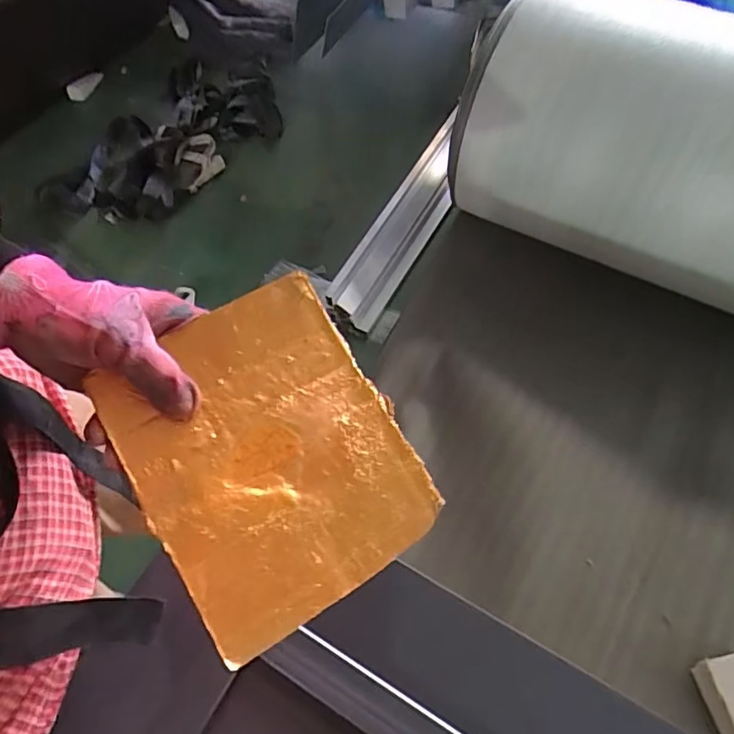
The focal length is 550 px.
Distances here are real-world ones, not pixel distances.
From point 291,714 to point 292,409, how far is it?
260 mm

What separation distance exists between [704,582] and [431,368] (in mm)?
708

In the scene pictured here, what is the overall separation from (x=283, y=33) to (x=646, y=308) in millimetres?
1486

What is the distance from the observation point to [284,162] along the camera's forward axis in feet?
5.346

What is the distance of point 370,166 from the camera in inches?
64.66

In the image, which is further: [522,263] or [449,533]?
[522,263]

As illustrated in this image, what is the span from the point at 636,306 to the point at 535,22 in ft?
2.251

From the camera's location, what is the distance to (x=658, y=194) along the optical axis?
119.0 cm

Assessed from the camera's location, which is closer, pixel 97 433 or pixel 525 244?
pixel 97 433

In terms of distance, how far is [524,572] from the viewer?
3.790ft

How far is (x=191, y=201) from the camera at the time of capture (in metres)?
1.539

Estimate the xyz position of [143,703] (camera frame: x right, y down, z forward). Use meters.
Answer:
(-0.176, 0.265, 0.437)

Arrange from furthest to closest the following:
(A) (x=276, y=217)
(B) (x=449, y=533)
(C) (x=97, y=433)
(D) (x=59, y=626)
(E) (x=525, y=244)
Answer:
(A) (x=276, y=217), (E) (x=525, y=244), (B) (x=449, y=533), (D) (x=59, y=626), (C) (x=97, y=433)

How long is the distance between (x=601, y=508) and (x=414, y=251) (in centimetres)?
80.1

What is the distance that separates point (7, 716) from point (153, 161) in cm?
146.5

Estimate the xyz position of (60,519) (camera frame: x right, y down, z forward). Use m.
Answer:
(-0.193, 0.096, 0.348)

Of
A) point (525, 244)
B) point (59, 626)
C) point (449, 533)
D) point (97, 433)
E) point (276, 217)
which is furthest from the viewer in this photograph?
point (276, 217)

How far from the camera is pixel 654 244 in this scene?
123.9cm

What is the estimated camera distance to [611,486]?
1247mm

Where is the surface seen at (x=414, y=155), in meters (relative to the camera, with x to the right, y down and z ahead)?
(0.140, -0.629, 1.645)

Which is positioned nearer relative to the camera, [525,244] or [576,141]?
[576,141]

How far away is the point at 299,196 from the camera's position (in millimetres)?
1599

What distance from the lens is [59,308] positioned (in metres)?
0.281
